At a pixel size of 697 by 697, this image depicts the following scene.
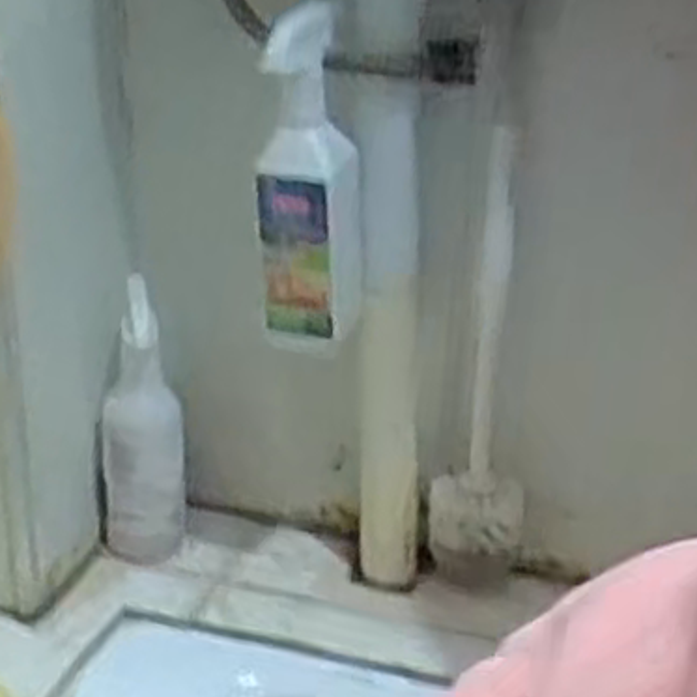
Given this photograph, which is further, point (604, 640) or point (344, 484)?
point (344, 484)

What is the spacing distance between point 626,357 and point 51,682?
20.29 inches

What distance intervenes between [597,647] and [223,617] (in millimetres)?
825

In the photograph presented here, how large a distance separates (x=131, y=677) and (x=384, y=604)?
0.220m

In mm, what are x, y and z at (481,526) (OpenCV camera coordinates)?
(106, 143, 1098)

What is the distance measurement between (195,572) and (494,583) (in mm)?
253

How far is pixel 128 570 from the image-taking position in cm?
114.5

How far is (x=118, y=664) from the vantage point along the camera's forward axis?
104.5cm

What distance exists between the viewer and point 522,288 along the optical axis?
1048 mm

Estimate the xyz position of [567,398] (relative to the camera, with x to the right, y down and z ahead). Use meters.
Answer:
(0.174, 0.040, 1.095)

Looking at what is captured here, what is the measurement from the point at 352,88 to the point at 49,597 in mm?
486

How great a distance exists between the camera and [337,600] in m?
1.130

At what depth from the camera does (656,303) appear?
1.067m

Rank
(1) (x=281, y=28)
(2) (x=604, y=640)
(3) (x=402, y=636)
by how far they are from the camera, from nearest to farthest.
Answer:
(2) (x=604, y=640)
(1) (x=281, y=28)
(3) (x=402, y=636)

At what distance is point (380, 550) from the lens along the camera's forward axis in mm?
1222

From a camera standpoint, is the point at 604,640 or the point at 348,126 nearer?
the point at 604,640

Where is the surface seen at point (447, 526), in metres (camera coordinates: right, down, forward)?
(0.081, 0.146, 1.123)

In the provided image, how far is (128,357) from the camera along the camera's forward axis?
1.088m

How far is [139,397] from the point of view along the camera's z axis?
110.7 centimetres

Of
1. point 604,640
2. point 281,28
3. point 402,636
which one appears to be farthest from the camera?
point 402,636

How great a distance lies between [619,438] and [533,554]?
0.419 feet

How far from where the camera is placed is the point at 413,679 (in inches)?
41.50

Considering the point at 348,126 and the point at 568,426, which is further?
the point at 568,426
